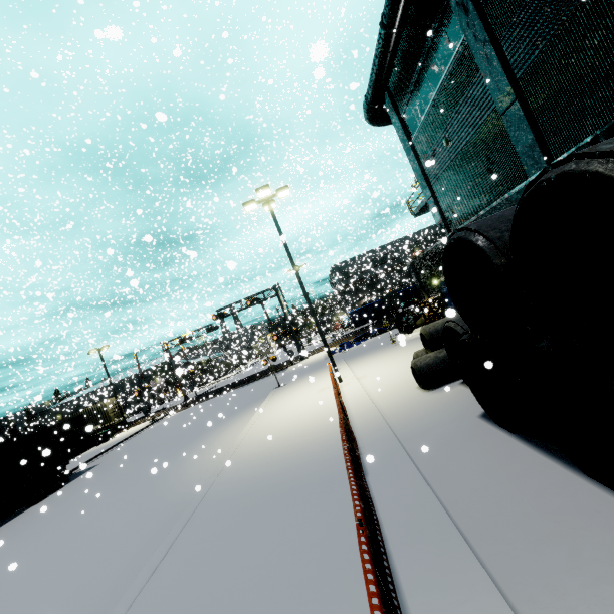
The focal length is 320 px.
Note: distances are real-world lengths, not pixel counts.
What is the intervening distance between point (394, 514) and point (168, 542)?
4793 millimetres

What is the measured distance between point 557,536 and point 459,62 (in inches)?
614

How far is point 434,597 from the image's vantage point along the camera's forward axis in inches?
126

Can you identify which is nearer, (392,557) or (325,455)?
(392,557)

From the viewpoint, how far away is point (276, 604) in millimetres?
3883

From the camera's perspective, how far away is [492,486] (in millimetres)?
4643

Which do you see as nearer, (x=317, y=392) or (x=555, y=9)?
(x=555, y=9)

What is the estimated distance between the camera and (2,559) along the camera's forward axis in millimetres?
10428

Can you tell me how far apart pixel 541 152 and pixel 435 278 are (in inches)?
520

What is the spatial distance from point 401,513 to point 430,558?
952mm

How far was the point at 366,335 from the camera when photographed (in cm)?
3347

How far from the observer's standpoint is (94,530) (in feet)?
31.8

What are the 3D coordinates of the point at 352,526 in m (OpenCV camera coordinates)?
(0.68, 3.28, 4.76)

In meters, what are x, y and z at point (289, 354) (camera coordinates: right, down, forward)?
(-1.81, 5.07, 34.06)

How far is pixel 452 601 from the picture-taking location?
3.09m

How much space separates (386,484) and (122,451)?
24.6 meters

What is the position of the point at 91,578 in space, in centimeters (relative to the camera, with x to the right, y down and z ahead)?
(-464, 587, 686)

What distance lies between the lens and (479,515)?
4.21 m

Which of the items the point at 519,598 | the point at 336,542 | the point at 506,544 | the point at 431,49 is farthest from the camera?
the point at 431,49

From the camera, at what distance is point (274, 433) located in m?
11.3

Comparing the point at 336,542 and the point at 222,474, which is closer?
the point at 336,542

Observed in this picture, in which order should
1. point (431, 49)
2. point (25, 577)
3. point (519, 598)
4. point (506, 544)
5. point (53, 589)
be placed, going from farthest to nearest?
point (431, 49)
point (25, 577)
point (53, 589)
point (506, 544)
point (519, 598)

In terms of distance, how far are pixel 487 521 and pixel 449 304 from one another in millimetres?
14889
